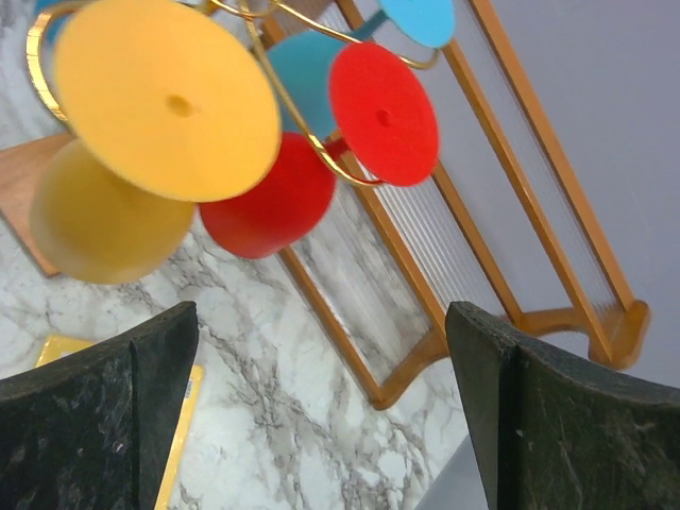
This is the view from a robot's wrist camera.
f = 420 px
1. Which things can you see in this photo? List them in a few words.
colorful cups, gold wire holder, wooden rack, marbled surface, gripper fingers
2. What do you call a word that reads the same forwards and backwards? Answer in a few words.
a palindrome
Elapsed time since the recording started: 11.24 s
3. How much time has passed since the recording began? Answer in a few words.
11.24 s
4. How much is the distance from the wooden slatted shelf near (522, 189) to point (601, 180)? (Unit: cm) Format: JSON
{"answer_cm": 24.5}
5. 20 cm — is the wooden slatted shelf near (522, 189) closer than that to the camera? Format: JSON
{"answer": false}
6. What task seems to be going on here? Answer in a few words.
handling a rack of colorful cups
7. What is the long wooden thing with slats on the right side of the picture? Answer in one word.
Rack
